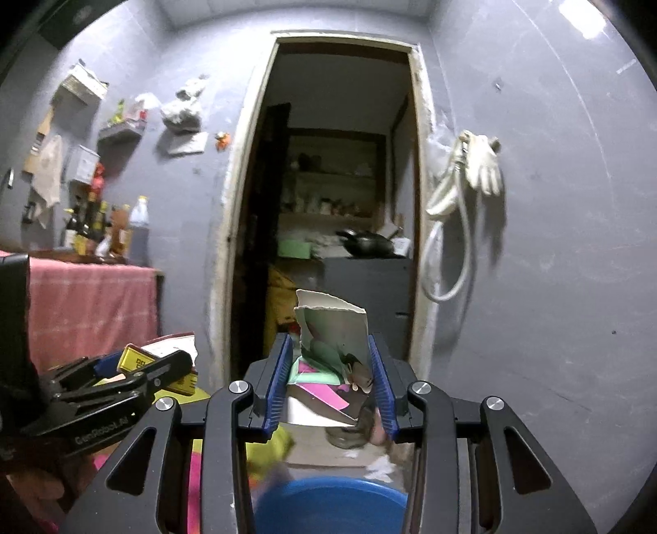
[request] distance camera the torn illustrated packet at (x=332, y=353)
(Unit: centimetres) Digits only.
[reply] 11.3
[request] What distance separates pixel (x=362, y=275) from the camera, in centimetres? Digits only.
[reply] 116.8
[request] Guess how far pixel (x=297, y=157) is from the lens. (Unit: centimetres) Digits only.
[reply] 209.3
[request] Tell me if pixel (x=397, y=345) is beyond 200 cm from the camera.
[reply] No
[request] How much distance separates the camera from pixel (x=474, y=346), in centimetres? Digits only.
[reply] 65.6
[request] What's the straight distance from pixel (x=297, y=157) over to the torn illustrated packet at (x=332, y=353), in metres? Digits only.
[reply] 2.271
